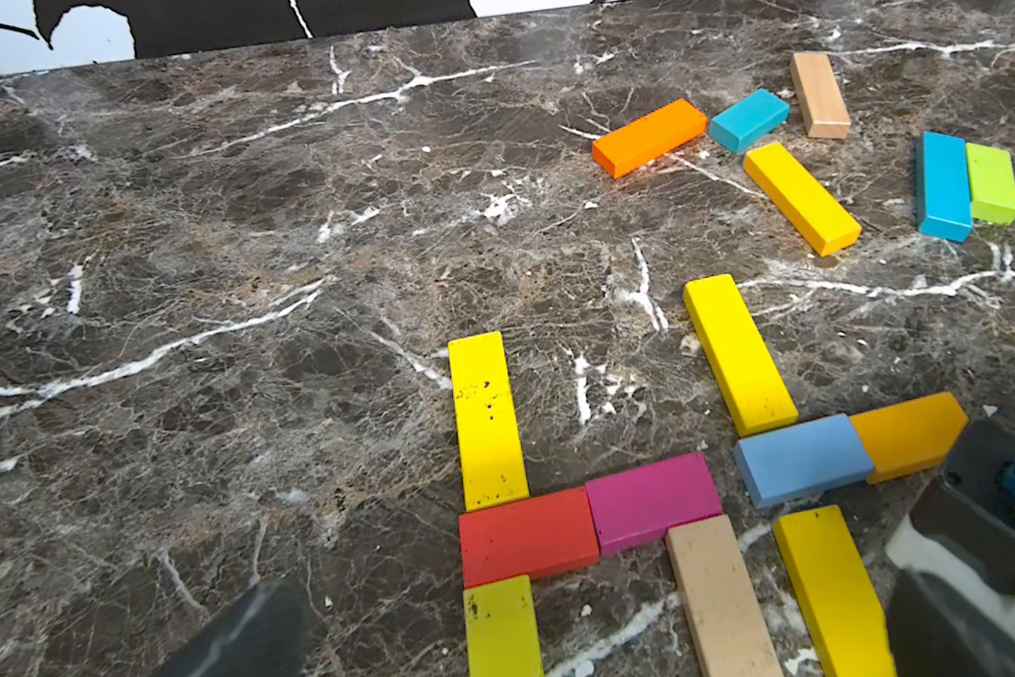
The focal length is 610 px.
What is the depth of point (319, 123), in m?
0.476
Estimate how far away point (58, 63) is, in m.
0.545
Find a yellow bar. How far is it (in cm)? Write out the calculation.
Position in the image: (755, 391)
Edge pixels: (706, 278), (771, 429)
Apparent span = √((771 − 706)² + (429 − 278)²) = 164 px
Real span ≈ 9.1 cm
Distance = focal length × real span / apparent span = 610 × 9.1 / 164 = 33.8 cm
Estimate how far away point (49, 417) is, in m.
0.320
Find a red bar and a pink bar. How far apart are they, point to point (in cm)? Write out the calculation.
Red bar: pixel (532, 537), depth ≈ 27.1 cm
Pink bar: pixel (658, 496), depth ≈ 28.4 cm
Offset in the image plane ≈ 5.9 cm
Depth offset = 28.4 − 27.1 = 1.3 cm
Distance = √(offset in the image plane² + depth offset²) = √(5.9² + 1.3²) = 6.0 cm
